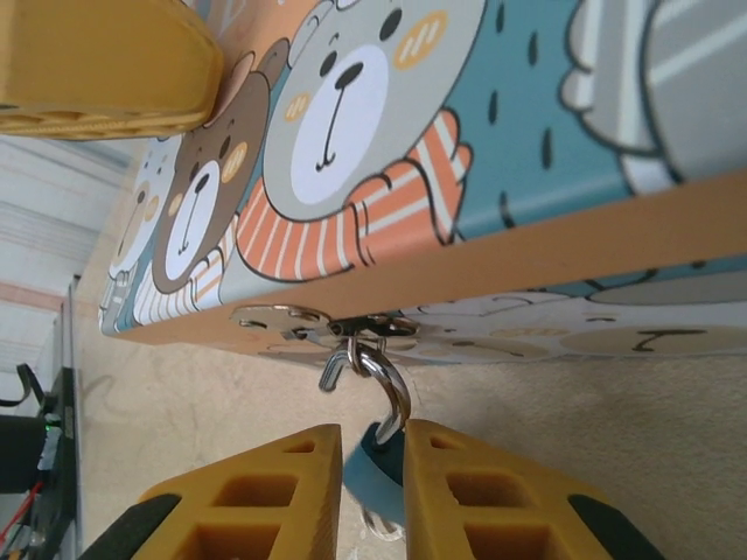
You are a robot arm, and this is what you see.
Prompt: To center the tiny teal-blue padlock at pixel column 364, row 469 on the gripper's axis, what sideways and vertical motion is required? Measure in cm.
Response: 0.2 centimeters to the left, then 1.4 centimeters down

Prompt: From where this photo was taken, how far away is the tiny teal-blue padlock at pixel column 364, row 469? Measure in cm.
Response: 10.4 centimeters

